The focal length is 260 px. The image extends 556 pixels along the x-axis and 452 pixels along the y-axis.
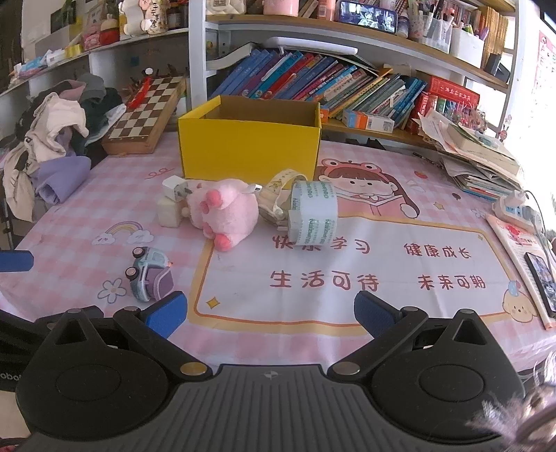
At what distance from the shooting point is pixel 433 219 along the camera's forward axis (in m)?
0.405

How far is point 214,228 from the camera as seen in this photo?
0.315 metres

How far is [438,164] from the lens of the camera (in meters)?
0.609

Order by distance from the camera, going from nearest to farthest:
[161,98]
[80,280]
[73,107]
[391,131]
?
1. [80,280]
2. [73,107]
3. [161,98]
4. [391,131]

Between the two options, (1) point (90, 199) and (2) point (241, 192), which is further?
(1) point (90, 199)

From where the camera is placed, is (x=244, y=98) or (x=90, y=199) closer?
(x=90, y=199)

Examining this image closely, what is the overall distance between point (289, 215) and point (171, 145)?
42.9 cm

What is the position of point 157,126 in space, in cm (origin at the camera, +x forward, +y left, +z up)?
(55.0, 26.9, 25.2)

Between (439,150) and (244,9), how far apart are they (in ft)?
2.023

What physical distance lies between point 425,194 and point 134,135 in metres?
0.666

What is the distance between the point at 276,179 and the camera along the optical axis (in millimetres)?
338

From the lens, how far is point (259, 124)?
0.376m

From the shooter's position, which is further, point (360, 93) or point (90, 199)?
point (360, 93)

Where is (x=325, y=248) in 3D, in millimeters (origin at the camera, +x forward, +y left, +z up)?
(339, -76, -22)

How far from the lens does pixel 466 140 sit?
18.09 inches

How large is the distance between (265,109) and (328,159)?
186 mm

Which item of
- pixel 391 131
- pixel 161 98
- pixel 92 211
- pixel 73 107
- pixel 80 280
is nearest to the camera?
pixel 80 280

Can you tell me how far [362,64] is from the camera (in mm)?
618

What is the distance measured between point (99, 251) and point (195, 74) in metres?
0.507

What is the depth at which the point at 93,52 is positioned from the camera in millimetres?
555

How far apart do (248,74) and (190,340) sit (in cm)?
68.4

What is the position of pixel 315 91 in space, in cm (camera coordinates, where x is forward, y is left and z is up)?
(65.1, -13.1, 39.5)

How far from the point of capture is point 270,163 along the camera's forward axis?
417 mm
